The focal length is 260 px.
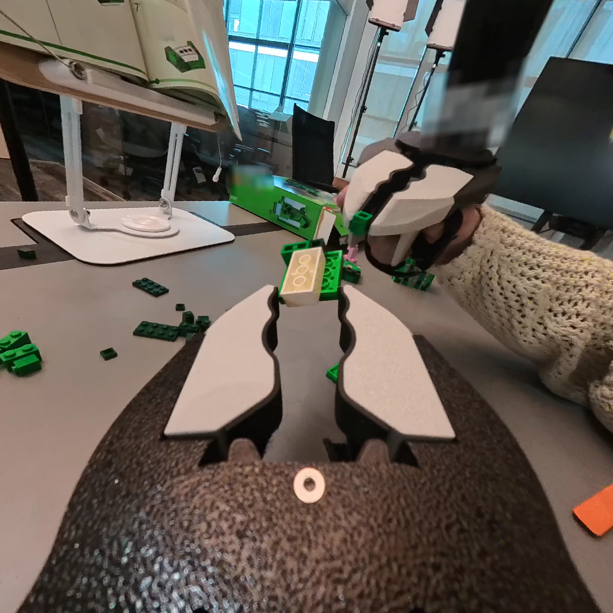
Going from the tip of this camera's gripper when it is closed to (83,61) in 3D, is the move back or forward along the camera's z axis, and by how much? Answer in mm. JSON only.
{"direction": "forward", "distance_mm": 72}

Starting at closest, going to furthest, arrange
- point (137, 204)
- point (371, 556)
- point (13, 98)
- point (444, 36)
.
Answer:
1. point (371, 556)
2. point (137, 204)
3. point (444, 36)
4. point (13, 98)

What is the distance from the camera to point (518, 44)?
6.02 inches

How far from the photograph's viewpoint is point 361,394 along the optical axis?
0.072 metres

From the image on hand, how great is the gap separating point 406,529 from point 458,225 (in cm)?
18.4

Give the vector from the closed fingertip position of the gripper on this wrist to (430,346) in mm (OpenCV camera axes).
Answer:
(42, 23, -55)

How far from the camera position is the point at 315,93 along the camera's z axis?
3852mm

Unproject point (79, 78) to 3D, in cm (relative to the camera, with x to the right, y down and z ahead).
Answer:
(-19.2, -19.3, 21.8)

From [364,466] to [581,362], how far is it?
1.115 ft

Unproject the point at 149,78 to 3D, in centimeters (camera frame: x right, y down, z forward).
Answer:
(-17.0, -24.7, 27.8)

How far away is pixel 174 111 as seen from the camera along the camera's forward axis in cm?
31.8

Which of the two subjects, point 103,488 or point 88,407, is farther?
point 88,407

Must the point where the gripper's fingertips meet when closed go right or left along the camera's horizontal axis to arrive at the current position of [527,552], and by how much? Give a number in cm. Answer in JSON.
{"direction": "right", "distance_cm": 3.8}

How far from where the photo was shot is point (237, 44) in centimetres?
455.5

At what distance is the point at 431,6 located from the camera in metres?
3.180

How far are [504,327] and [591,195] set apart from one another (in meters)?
2.907

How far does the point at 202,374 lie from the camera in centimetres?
7.7

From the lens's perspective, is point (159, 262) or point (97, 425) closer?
point (97, 425)

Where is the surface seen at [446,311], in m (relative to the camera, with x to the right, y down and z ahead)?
(0.230, 0.008, 0.423)

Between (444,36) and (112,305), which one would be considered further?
(444,36)

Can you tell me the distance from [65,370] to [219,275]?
0.186 m

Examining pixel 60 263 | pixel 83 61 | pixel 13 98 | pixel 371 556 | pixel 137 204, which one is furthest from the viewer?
pixel 13 98

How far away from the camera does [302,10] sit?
149.50 inches

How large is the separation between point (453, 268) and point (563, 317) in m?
0.108

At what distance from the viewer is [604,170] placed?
2.004 metres

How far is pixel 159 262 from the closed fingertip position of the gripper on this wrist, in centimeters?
25.7

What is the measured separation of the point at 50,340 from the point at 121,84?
0.816 ft
